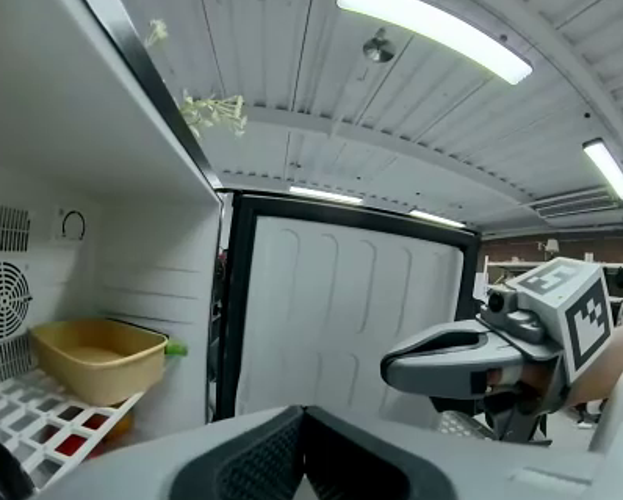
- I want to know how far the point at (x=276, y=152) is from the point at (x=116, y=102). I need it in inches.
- It comes to 148.9 in.
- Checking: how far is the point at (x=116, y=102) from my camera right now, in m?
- It's 0.107 m away.
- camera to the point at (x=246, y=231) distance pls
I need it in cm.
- Roughly 34.4 cm.
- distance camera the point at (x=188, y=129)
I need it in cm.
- The point at (x=188, y=129) sits about 19.1 cm away.
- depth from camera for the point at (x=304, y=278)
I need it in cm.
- It's 35.1 cm away.
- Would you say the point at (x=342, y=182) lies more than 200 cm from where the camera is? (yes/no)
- Yes.
